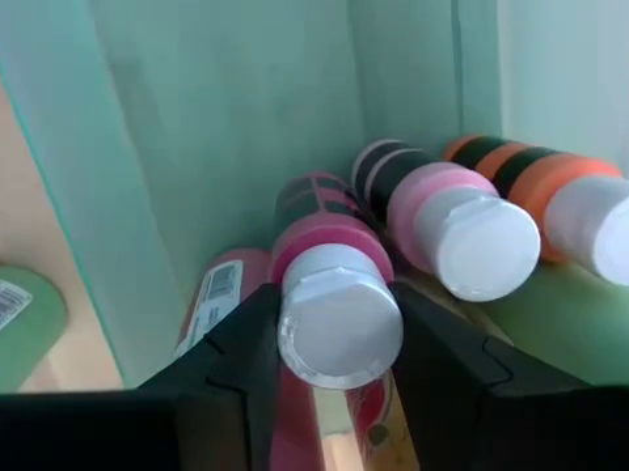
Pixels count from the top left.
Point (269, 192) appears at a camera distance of 19.8 cm.
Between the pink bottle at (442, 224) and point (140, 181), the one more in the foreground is the pink bottle at (442, 224).
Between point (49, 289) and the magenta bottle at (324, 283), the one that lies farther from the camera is point (49, 289).
